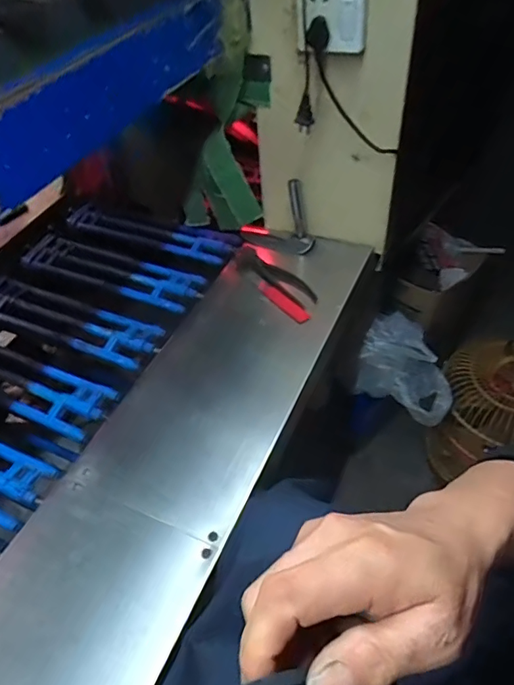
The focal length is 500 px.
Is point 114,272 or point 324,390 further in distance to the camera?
point 324,390

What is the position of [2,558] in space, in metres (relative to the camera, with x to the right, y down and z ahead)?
(-0.294, 0.250, 0.578)

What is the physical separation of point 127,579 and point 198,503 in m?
0.112

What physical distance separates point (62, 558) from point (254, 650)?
0.459m

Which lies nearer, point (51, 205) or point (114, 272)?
point (114, 272)

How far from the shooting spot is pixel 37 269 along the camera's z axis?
1026mm

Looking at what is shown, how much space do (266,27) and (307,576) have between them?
0.839 meters

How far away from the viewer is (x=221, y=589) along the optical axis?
1.702ft

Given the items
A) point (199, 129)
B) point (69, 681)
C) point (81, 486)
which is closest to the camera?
point (69, 681)

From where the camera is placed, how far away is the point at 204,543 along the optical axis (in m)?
0.570

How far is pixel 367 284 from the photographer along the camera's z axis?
4.245 ft

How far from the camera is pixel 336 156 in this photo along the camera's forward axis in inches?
31.88

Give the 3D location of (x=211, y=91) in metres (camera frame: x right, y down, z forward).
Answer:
(-0.070, -0.382, 0.763)

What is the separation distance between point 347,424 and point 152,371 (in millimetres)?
720

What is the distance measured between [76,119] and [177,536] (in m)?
0.457

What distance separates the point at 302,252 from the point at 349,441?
2.134ft

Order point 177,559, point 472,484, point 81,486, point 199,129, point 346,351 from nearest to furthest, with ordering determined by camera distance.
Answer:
point 472,484 < point 177,559 < point 81,486 < point 199,129 < point 346,351

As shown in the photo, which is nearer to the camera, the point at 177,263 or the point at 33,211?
the point at 177,263

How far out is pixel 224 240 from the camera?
105.7 centimetres

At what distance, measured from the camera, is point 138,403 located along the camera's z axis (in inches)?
29.26

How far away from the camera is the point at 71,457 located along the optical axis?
38.36 inches

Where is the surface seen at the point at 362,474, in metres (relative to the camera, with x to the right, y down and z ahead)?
(0.293, 0.366, 1.391)

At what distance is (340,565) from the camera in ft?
0.670
